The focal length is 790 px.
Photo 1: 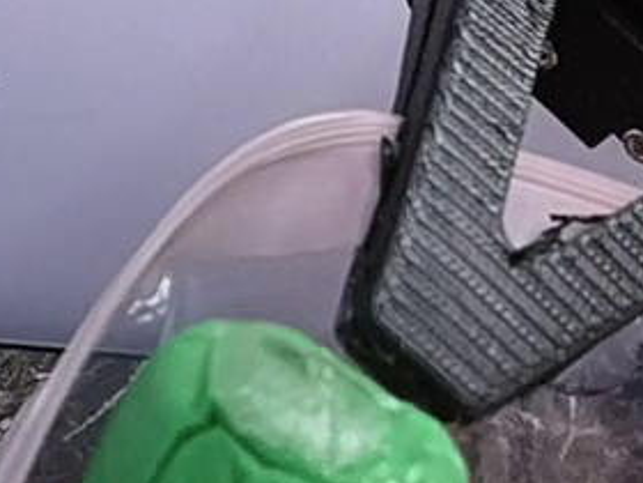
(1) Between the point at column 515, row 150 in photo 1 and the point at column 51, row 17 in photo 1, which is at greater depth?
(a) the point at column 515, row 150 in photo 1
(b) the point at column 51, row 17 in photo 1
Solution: (b) the point at column 51, row 17 in photo 1
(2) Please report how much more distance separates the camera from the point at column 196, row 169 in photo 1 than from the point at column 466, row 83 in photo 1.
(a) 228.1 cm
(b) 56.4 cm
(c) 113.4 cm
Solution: (b) 56.4 cm
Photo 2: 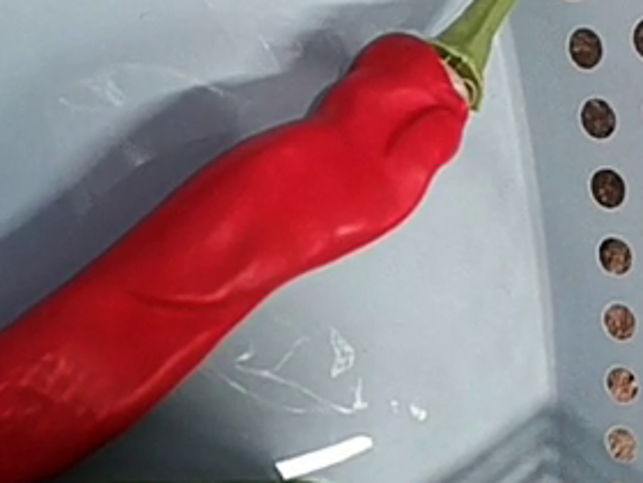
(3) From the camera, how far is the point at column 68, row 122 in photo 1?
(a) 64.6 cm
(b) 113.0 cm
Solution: (a) 64.6 cm
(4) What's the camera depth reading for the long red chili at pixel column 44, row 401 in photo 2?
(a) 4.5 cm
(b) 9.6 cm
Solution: (b) 9.6 cm
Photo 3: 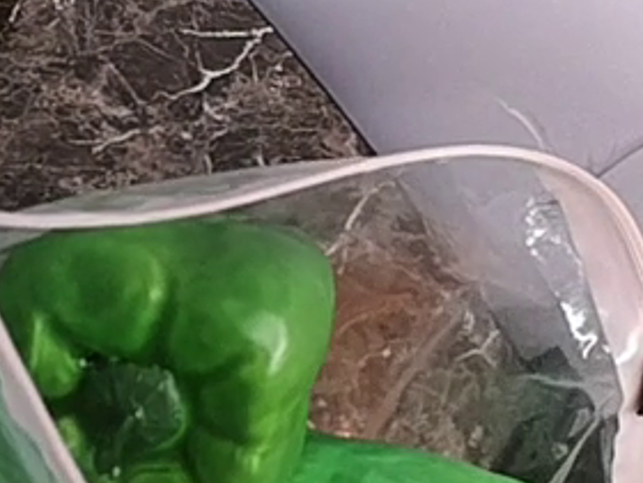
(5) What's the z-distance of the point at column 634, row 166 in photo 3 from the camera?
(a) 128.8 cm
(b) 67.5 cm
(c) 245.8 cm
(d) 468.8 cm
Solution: (b) 67.5 cm
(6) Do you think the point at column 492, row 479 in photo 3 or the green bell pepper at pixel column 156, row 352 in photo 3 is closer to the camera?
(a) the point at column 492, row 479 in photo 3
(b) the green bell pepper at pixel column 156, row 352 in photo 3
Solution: (b) the green bell pepper at pixel column 156, row 352 in photo 3
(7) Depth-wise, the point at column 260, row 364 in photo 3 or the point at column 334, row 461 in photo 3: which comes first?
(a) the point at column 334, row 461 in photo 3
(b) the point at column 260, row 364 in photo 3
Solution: (b) the point at column 260, row 364 in photo 3
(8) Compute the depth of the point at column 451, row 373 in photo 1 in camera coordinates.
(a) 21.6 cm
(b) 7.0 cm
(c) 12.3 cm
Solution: (b) 7.0 cm
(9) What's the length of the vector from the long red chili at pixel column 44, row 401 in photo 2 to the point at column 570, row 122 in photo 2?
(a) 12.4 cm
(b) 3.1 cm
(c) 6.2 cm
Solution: (a) 12.4 cm
